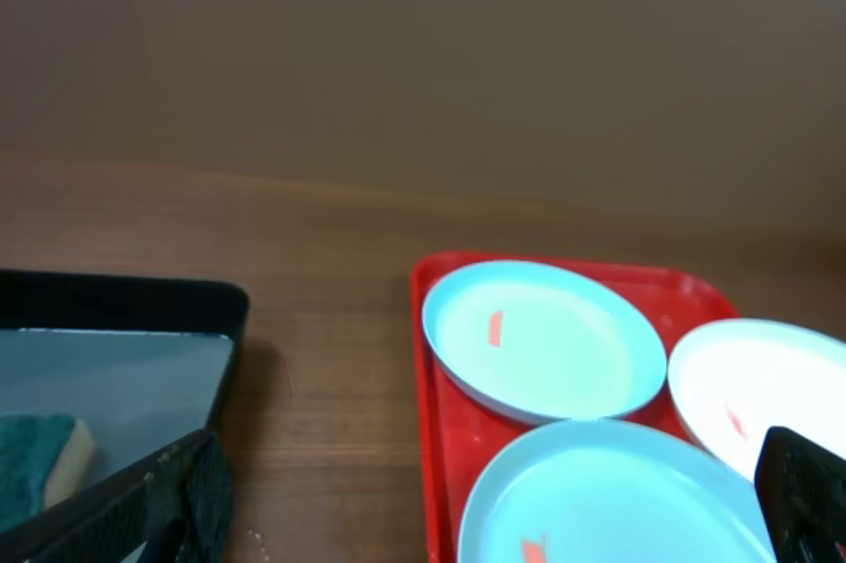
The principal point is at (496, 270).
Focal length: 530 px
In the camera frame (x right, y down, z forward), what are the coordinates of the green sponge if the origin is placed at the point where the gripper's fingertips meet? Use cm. (-20.7, 4.6, 14.0)
